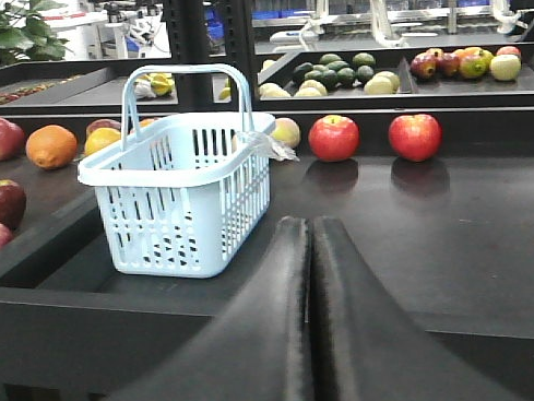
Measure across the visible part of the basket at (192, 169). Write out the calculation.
Actual span ≈ 26.7 cm
Endpoints: (80, 162), (269, 175)
Apparent span = √((269 − 80)² + (175 − 162)²) = 189 px
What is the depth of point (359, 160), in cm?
106.6
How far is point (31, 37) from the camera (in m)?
2.997
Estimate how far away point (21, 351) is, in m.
0.552
